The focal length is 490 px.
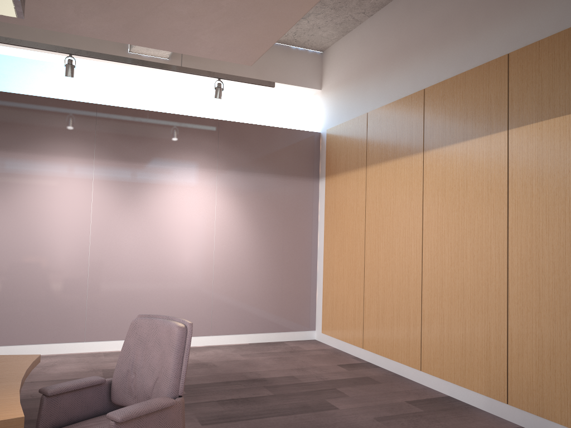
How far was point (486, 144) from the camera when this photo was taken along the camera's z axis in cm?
436

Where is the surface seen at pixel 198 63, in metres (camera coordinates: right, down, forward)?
(-1.18, -2.02, 6.66)

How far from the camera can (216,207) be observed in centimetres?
666

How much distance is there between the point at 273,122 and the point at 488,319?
4354mm

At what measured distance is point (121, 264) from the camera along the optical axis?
20.2 feet

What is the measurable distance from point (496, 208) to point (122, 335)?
454cm

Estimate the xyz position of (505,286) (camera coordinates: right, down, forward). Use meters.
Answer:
(1.82, 0.60, 4.09)

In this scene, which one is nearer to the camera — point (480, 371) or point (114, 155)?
point (480, 371)

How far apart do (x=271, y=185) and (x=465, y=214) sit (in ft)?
10.2

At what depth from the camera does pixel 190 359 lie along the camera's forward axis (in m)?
5.74

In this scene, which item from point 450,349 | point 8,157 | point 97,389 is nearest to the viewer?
point 97,389

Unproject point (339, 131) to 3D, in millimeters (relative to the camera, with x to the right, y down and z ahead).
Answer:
(747, -1130, 6796)

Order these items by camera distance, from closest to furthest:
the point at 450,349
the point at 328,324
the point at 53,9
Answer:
the point at 53,9 → the point at 450,349 → the point at 328,324

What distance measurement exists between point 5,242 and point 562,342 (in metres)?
5.64

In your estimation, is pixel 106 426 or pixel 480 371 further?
pixel 480 371

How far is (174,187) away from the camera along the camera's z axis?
645 cm

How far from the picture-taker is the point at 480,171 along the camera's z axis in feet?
14.4

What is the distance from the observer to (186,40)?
424cm

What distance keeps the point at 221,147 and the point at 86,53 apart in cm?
225

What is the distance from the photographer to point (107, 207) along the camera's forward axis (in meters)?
6.11

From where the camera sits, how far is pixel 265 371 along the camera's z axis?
17.4ft

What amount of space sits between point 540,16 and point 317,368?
13.2ft
